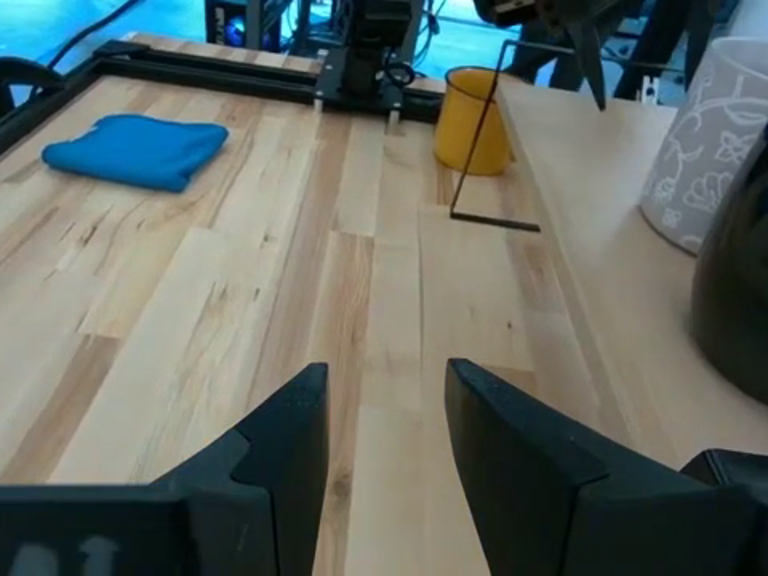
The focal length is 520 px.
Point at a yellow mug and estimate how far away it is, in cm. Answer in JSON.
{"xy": [469, 80], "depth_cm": 62.3}
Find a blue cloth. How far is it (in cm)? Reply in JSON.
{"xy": [138, 151], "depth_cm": 55.5}
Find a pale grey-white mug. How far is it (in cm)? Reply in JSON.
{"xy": [765, 79], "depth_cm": 23.2}
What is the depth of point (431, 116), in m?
0.739
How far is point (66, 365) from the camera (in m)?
0.359
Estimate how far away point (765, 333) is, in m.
0.195
